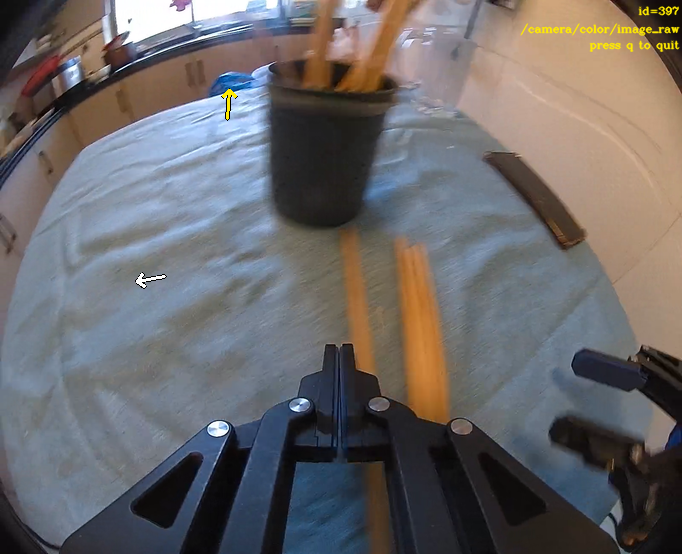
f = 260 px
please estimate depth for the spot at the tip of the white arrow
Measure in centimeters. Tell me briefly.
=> Roughly 14.2 cm.
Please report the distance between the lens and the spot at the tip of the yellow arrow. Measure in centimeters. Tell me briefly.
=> Roughly 55.0 cm from the viewpoint.
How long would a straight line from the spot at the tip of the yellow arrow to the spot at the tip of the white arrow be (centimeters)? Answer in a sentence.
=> I get 71.0 cm.
